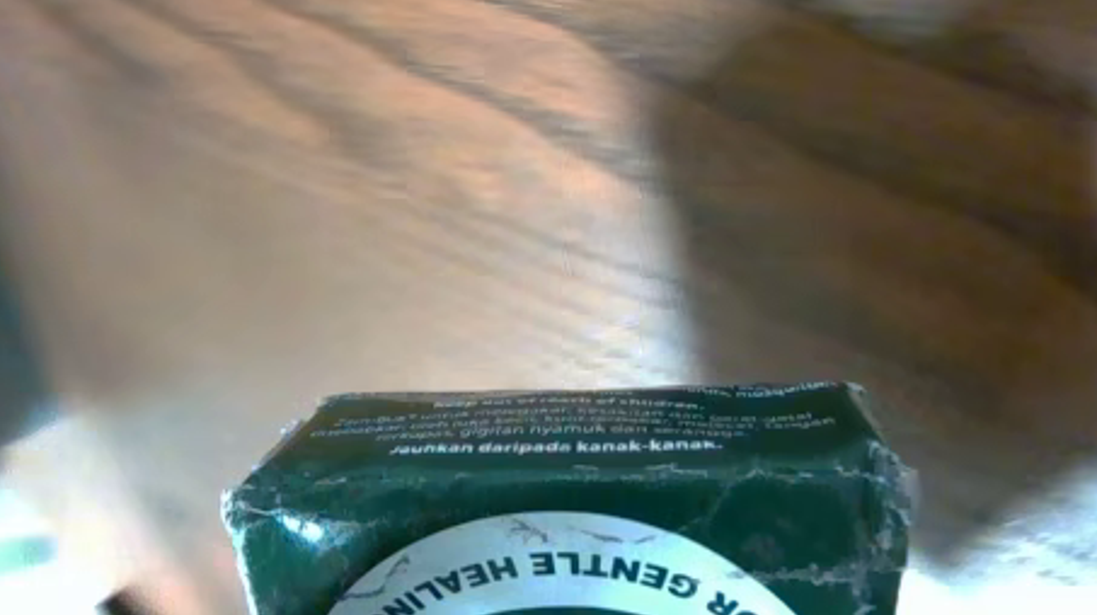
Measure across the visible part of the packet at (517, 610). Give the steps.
Real size ≈ 5.8 cm
Opposite edges: (253, 610), (894, 610)
Apparent size = 894 − 253 = 641 px
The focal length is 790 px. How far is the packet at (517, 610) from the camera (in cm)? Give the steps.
Distance from the camera = focal length × real size ÷ apparent size = 790 × 5.8 ÷ 641 = 7.1 cm
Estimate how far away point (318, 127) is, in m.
0.154
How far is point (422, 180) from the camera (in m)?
0.141
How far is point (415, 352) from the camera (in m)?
0.169
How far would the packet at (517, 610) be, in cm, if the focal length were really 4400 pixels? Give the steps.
Distance from the camera = focal length × real size ÷ apparent size = 4400 × 5.8 ÷ 641 = 39.8 cm
